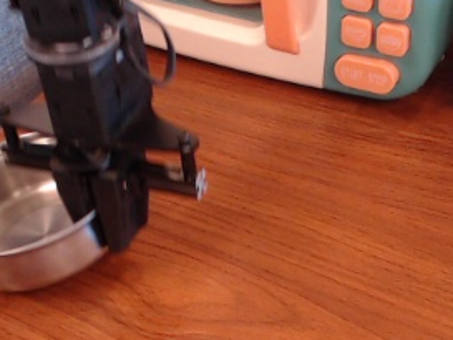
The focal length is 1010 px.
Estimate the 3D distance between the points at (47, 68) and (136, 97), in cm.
4.6
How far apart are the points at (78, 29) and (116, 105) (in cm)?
4.2
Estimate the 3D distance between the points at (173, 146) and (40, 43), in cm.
6.9
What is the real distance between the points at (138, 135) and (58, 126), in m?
0.036
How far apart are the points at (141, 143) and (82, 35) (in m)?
0.052
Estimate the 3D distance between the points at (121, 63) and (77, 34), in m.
0.032
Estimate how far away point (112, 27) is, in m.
0.426
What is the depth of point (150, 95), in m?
0.471
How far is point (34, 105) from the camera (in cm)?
47.1
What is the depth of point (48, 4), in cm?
40.6
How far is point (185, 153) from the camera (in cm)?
44.5
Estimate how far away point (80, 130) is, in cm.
44.6
